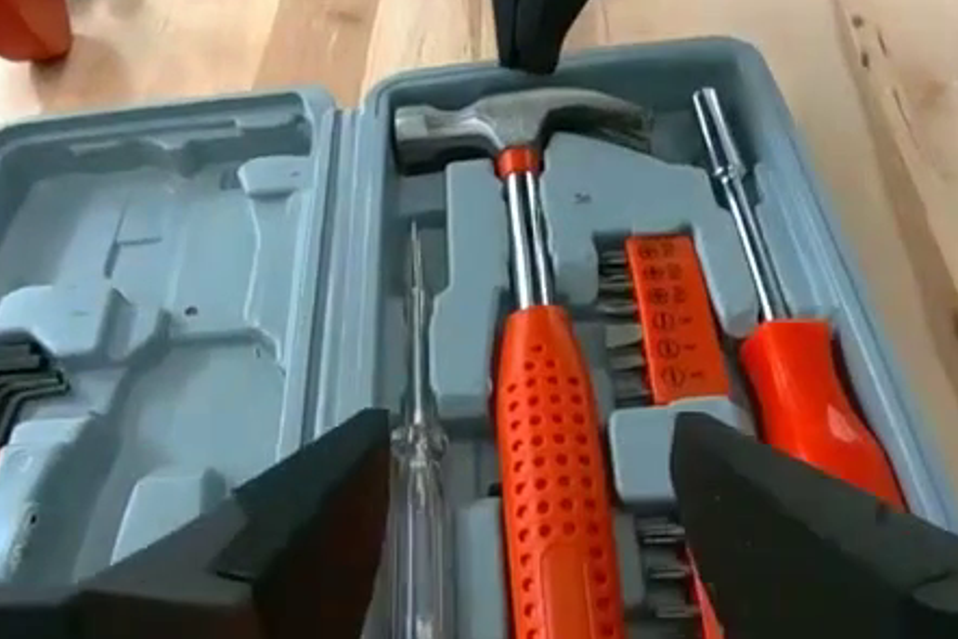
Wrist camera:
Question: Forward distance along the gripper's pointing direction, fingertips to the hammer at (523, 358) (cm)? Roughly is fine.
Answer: Approximately 5 centimeters

